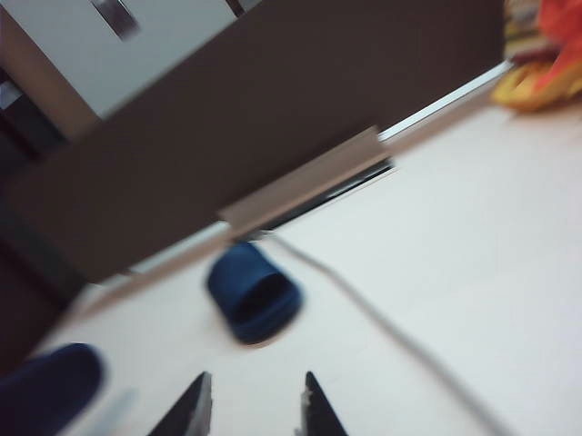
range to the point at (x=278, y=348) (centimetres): 50.6
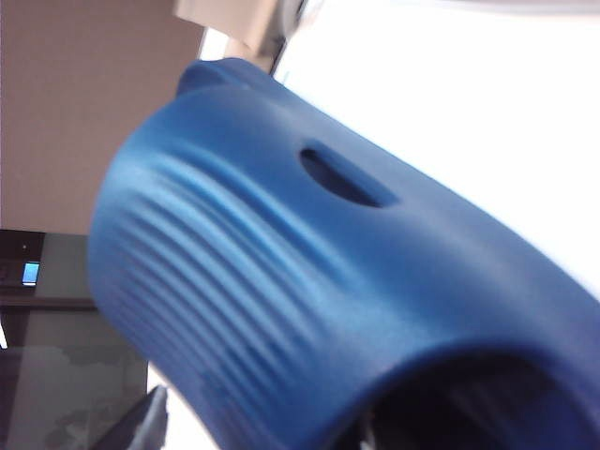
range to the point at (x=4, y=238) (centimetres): 264.5
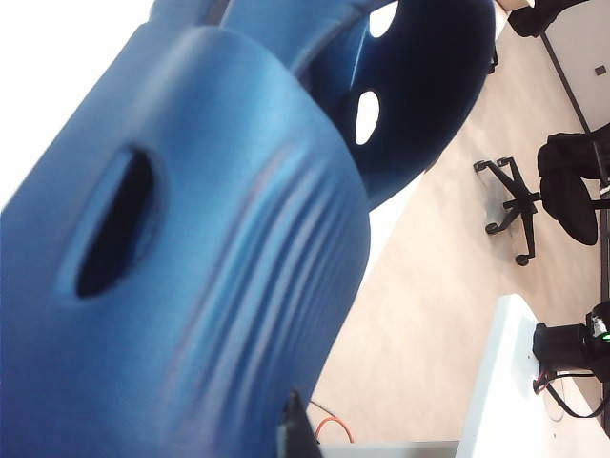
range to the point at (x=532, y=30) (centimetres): 276.7
